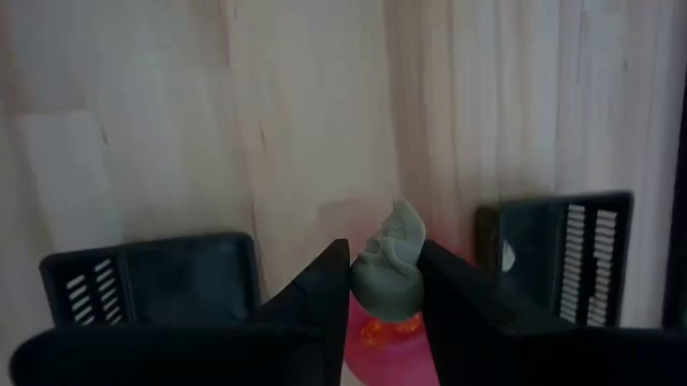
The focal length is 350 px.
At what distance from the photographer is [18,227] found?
22.8 centimetres

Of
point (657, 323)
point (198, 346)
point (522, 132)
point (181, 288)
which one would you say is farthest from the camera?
point (657, 323)

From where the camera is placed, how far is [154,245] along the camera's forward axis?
0.222 m

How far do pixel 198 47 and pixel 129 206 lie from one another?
0.117 meters

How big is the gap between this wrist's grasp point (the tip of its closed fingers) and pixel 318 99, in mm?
169

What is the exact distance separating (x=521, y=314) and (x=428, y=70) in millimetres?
235

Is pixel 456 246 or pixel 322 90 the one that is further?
pixel 456 246

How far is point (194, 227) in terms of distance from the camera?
0.821 ft

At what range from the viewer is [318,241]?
0.271 meters

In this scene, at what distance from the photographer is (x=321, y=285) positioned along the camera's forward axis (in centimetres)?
7.5

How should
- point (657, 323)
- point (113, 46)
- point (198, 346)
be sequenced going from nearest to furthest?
point (198, 346) → point (113, 46) → point (657, 323)

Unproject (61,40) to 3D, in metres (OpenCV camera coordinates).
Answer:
(-0.173, -0.095, 0.214)

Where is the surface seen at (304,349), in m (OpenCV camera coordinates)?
(-0.006, 0.022, 0.049)

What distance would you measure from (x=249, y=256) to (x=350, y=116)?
125 mm

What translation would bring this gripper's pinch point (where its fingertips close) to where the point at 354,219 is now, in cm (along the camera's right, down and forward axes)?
(-0.2, 0.0, 16.5)

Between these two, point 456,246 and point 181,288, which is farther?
point 456,246

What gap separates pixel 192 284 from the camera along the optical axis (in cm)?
25.6

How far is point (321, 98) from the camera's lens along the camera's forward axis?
0.252 metres

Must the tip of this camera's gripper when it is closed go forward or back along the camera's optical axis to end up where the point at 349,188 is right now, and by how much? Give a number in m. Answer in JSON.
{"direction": "forward", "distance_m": 0.159}

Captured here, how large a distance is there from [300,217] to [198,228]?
2.88 inches

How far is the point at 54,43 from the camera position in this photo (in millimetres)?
214

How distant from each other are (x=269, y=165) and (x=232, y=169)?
2.6cm

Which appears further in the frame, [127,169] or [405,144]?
[405,144]

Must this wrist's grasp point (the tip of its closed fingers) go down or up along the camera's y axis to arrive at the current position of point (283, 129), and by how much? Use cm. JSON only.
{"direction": "up", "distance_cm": 6.5}

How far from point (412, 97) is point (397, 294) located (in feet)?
0.668

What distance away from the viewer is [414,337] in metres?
0.299

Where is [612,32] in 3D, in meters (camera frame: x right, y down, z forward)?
(0.223, -0.135, 0.289)
